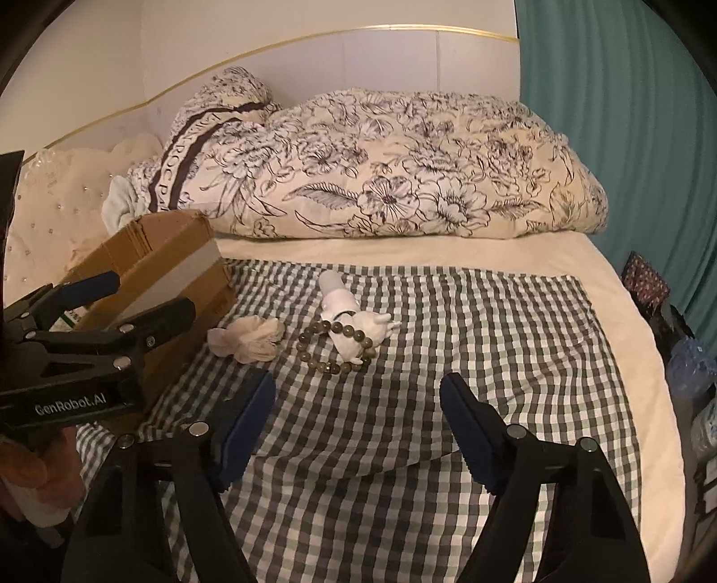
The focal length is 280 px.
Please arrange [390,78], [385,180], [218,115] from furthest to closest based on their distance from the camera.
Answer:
[390,78]
[218,115]
[385,180]

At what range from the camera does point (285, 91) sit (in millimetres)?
948

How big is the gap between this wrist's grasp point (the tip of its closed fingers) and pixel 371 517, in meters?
0.140

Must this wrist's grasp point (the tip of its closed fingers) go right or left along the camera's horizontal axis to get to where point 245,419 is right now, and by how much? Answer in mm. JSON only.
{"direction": "left", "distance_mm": 38}

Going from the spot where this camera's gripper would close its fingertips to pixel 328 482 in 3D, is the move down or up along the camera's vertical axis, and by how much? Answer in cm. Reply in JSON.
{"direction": "down", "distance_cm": 11.7}

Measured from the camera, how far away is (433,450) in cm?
20.7

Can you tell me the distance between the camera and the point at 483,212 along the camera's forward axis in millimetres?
436

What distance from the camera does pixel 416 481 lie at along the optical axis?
0.191m

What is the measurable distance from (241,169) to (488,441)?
0.565 m

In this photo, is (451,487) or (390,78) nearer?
(451,487)

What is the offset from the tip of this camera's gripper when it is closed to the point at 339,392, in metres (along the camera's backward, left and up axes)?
(-0.144, 0.020, -0.057)

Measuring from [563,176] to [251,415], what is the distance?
65.4cm

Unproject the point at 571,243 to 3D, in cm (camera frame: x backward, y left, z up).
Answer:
(-44.0, -44.1, 12.1)

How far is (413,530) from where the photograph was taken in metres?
0.158

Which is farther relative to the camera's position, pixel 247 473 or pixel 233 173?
pixel 233 173

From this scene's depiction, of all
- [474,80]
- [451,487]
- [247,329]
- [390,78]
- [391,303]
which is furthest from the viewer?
[390,78]

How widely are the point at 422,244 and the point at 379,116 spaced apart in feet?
1.192

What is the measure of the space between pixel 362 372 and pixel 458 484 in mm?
152

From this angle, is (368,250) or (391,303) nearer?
(391,303)

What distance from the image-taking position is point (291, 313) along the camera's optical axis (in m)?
0.362

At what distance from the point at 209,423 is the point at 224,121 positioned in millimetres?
745

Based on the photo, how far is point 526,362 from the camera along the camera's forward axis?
10.21 inches

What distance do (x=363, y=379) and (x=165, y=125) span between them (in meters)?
1.877

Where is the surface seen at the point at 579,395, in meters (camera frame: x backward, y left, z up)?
(-0.213, -0.237, -0.100)

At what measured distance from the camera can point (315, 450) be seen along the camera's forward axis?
0.732ft

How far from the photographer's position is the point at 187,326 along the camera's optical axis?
0.418ft

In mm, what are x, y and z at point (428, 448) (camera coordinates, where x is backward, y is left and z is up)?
(-209, -61, -127)
